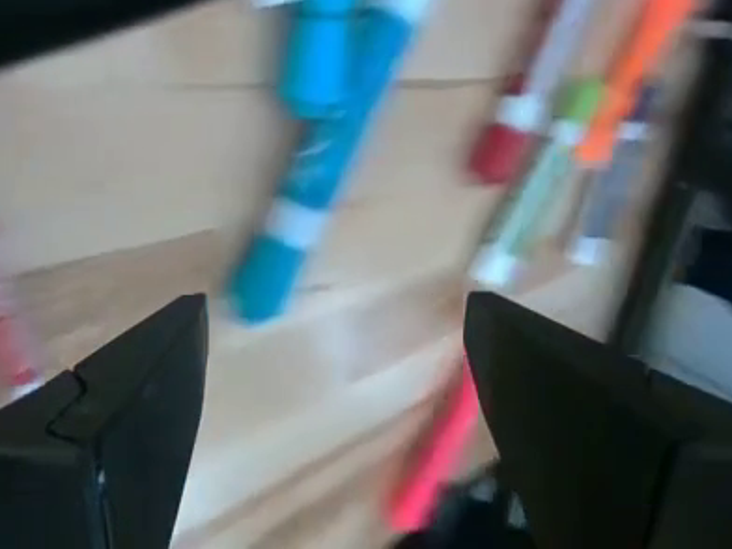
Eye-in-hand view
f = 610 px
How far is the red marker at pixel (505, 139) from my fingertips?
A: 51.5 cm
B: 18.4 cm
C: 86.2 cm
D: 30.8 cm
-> B
